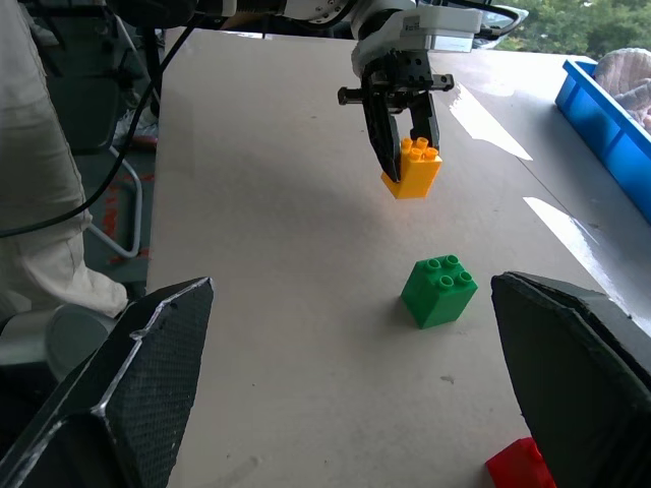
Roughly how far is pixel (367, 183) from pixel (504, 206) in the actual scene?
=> About 127 mm
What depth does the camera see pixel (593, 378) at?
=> About 63 mm
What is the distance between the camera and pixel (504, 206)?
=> About 367 mm
